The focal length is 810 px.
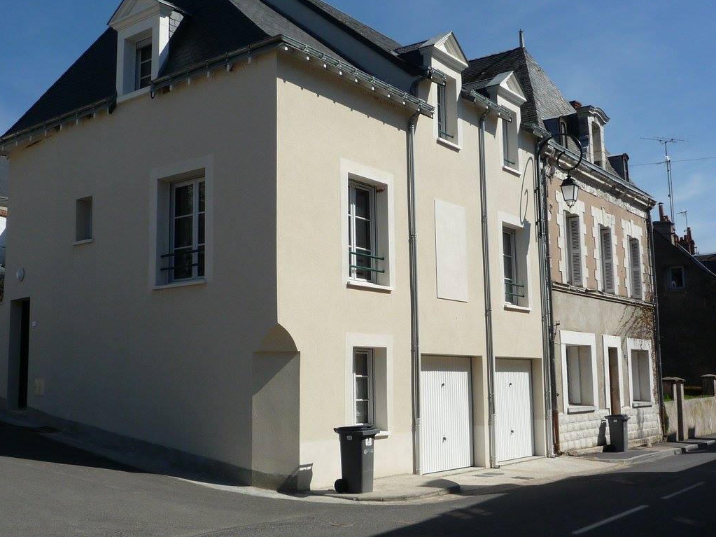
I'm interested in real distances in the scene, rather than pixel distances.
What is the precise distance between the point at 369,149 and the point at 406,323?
3.04 metres

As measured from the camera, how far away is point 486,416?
16089 mm

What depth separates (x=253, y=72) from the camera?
40.2ft

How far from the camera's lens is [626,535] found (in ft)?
28.3

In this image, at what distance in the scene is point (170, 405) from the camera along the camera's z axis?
42.1 feet

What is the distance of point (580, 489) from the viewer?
13.2 metres

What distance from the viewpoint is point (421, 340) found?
14397 millimetres

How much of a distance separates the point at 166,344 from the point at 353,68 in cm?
535

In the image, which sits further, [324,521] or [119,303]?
[119,303]

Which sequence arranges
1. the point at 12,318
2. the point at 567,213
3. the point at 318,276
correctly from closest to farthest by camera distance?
the point at 318,276 < the point at 12,318 < the point at 567,213

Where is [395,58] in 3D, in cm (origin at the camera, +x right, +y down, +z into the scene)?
(70, -390, 1507)

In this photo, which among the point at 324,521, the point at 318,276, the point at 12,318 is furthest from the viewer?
the point at 12,318

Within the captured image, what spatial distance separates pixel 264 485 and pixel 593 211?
1442cm

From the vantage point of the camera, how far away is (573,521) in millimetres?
9560

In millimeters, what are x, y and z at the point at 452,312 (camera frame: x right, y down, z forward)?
(1775, 827, 15406)

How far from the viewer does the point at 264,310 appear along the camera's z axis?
38.3ft

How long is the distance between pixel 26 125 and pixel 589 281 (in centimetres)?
1436

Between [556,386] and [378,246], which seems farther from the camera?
[556,386]

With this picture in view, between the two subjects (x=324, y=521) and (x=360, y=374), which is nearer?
(x=324, y=521)

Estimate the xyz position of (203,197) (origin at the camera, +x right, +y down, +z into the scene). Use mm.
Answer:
(-2538, -1161, 13232)

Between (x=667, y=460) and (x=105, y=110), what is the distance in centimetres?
1507

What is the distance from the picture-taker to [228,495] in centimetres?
1078

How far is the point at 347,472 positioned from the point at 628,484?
526 cm
